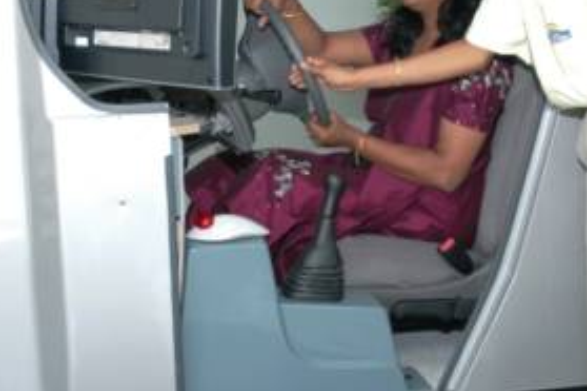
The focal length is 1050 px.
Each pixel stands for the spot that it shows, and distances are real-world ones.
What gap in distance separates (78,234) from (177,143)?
0.25 m

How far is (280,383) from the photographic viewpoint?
208 centimetres

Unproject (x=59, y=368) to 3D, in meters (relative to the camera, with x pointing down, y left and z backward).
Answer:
(0.31, 0.42, -1.91)

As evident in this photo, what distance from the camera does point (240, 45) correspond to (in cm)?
222

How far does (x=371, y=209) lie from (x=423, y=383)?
447 millimetres

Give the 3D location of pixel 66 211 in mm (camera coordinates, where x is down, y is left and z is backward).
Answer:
(28, 403, -1852)

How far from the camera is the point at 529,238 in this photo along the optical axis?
6.83 feet

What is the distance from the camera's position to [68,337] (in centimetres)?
188

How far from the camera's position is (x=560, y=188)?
208 cm

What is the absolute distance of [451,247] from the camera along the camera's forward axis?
2.41 meters

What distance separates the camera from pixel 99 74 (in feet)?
6.63

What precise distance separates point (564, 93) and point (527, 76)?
18.2 inches

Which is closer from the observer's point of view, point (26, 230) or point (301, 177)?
point (26, 230)

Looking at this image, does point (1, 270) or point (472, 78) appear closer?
point (1, 270)

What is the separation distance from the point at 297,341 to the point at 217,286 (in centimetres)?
21

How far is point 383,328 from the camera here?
85.0 inches

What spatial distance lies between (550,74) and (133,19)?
747 mm

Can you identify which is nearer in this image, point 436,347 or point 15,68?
point 15,68

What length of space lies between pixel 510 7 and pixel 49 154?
0.90 m

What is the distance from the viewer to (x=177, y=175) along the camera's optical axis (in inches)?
76.7

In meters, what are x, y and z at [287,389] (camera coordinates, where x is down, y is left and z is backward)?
(0.38, 0.01, -2.08)
